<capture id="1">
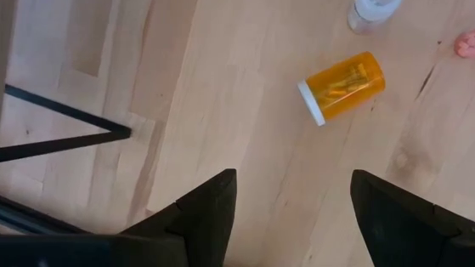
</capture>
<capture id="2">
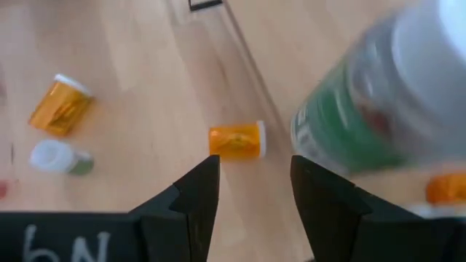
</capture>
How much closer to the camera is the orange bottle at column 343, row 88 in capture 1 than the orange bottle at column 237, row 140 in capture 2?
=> 4.6 centimeters
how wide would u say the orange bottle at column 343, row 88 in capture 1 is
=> 4.1 centimeters
